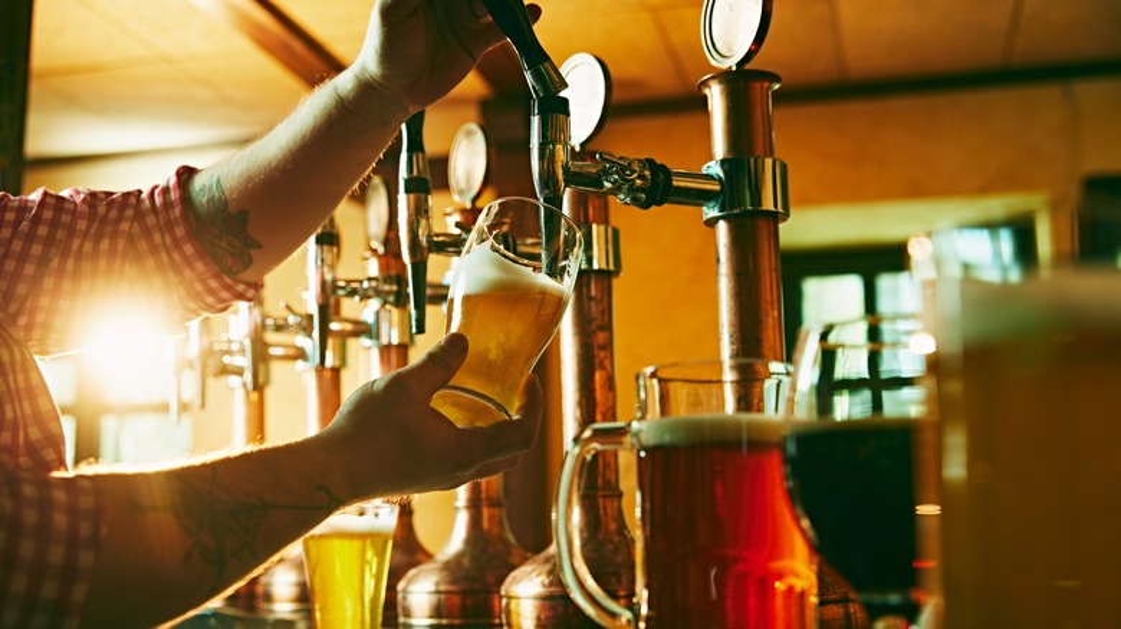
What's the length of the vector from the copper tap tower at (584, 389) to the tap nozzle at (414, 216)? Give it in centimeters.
20.7 cm
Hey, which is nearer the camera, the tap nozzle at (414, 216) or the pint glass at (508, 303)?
the pint glass
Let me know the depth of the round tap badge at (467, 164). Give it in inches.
69.4 in
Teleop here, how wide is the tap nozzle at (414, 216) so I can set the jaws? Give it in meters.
0.026 m
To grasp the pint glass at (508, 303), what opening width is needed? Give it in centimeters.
7.6 cm
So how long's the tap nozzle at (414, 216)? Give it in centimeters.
18.0 cm
